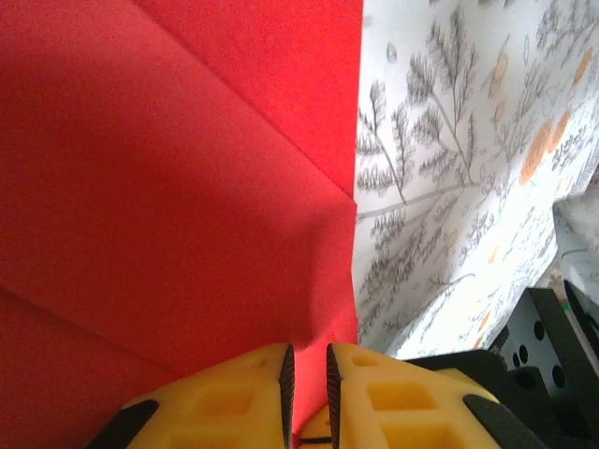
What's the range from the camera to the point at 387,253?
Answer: ~118mm.
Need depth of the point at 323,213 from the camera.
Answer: ~83mm.
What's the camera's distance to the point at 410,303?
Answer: ~153mm.
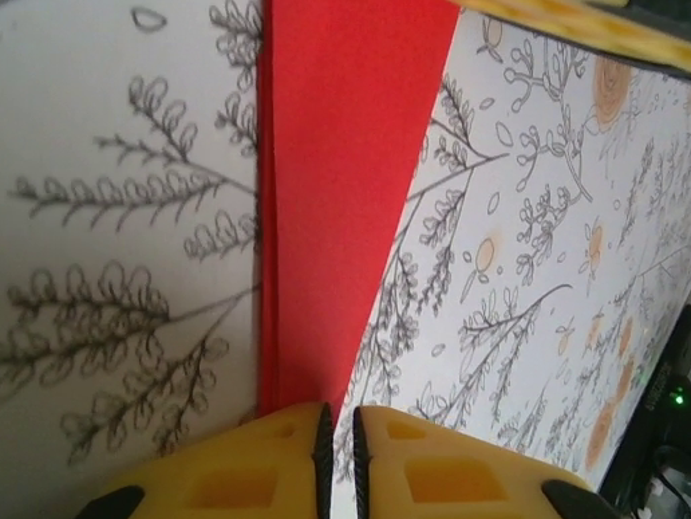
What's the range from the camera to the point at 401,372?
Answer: ~120mm.
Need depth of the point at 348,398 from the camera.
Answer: ~107mm.
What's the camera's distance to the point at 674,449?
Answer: ~362mm.
